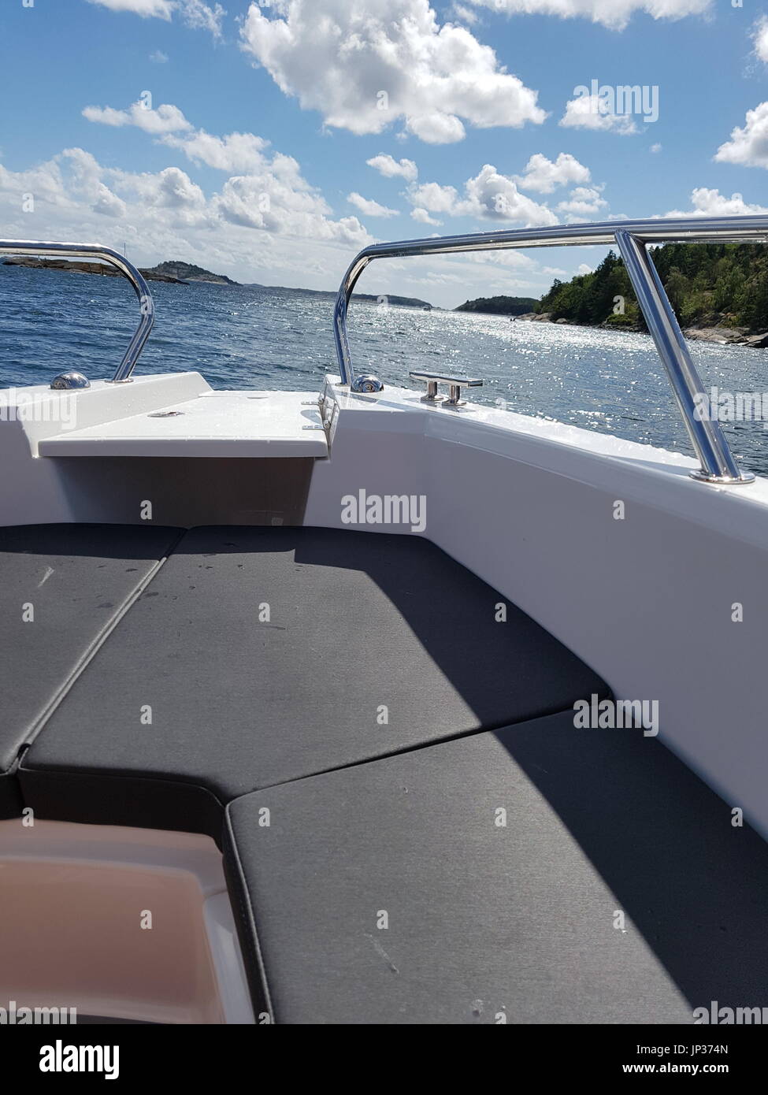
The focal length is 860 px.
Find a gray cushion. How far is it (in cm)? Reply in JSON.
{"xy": [298, 664], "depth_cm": 122.0}
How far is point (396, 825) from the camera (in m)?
0.936
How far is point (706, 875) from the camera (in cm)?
90.8
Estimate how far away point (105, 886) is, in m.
0.997
